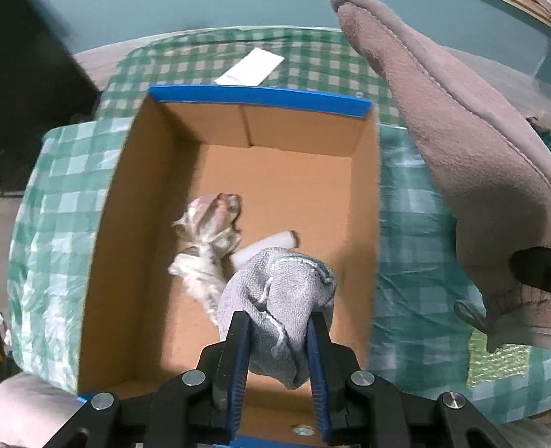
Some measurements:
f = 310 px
Q: What distance is pixel (x=163, y=72) from the camera at? I need it in centimeters. No need to be exact. Number only.
A: 84
Q: Length of the straight line joining the open cardboard box at (x=114, y=225) and pixel (x=267, y=35)? I need it in centimeters. No need to be exact. Number only.
A: 81
